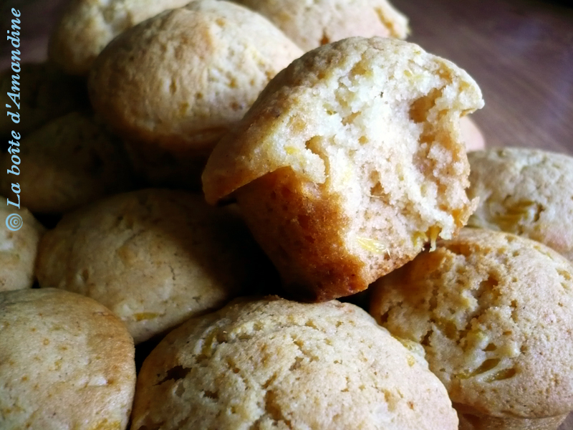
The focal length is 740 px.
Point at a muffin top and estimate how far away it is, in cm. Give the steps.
Pixel: (151, 258)
Edge pixels: (39, 256), (263, 262)
Apparent span = √((263 − 39)² + (262 − 256)²) = 224 px
Actual span ≈ 5.5 cm
Distance from the camera = focal length × actual span / apparent span = 740 × 5.5 / 224 = 18.2 cm
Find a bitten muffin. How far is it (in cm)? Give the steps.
Pixel: (351, 162)
Edge pixels: (263, 246), (454, 65)
Apparent span = √((454 − 263)² + (246 − 65)²) = 263 px
Actual span ≈ 5.8 cm
Distance from the camera = focal length × actual span / apparent span = 740 × 5.8 / 263 = 16.3 cm
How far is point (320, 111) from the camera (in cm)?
15.8
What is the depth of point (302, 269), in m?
0.17
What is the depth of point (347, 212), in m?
0.16
